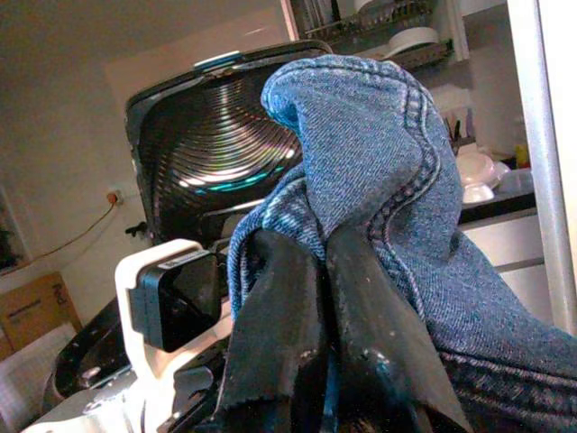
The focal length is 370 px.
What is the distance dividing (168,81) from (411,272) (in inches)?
29.90

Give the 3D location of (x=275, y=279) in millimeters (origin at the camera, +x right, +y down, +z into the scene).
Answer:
(-2, 13, 72)

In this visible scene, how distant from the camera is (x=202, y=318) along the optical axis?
0.173 meters

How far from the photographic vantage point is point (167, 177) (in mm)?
793

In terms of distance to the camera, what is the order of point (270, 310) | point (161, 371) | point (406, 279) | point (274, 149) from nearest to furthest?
point (270, 310)
point (406, 279)
point (161, 371)
point (274, 149)

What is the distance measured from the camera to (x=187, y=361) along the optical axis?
6.76 inches

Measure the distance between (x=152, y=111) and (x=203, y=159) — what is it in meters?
0.141

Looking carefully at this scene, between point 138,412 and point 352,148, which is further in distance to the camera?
point 138,412

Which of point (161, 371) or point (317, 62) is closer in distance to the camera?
point (317, 62)

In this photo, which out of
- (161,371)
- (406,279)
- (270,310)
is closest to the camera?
(270,310)

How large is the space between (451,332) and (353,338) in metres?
0.039

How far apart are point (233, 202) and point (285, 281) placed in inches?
29.44

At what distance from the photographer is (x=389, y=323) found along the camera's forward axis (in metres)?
0.061

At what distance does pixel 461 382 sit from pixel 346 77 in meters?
0.095

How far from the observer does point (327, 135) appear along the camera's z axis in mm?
103

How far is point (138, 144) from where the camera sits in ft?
2.540

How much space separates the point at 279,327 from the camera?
2.41 inches

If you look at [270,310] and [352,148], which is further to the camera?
[352,148]

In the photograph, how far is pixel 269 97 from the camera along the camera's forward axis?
122 mm

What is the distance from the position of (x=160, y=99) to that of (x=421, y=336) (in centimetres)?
78.6

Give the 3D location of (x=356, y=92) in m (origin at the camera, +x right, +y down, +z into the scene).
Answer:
(0.022, -0.039, 0.118)

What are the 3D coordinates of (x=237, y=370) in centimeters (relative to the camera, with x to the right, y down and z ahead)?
(-0.8, 2.6, 5.8)

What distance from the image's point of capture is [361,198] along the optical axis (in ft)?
0.318
